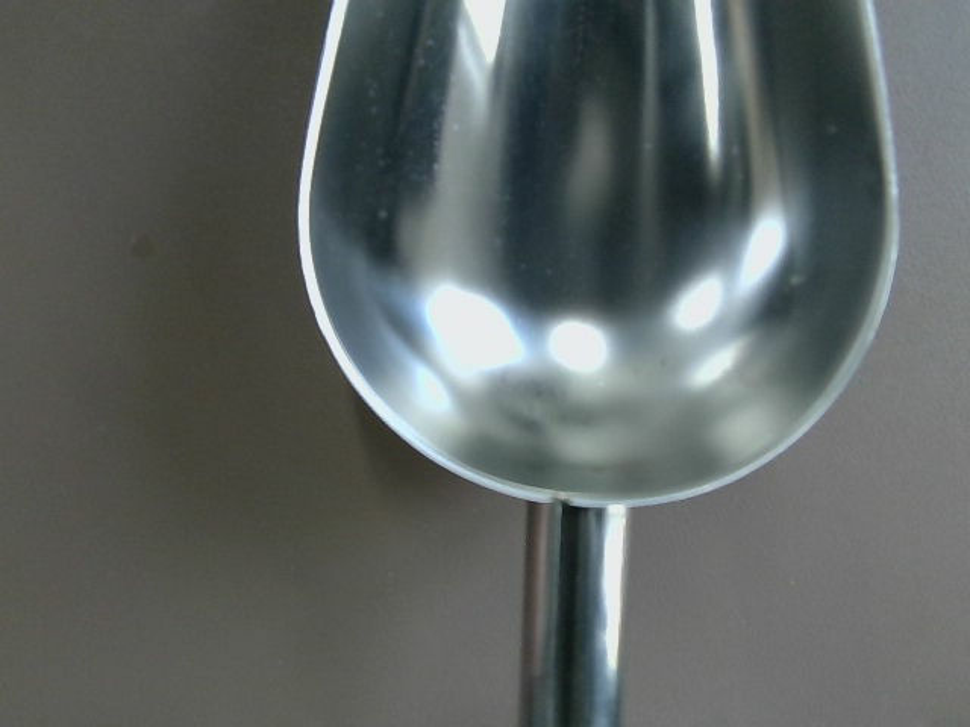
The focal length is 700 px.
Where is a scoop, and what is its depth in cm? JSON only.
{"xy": [597, 223], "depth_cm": 14.1}
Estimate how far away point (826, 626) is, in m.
0.171
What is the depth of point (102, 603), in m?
0.172
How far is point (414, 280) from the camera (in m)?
0.134
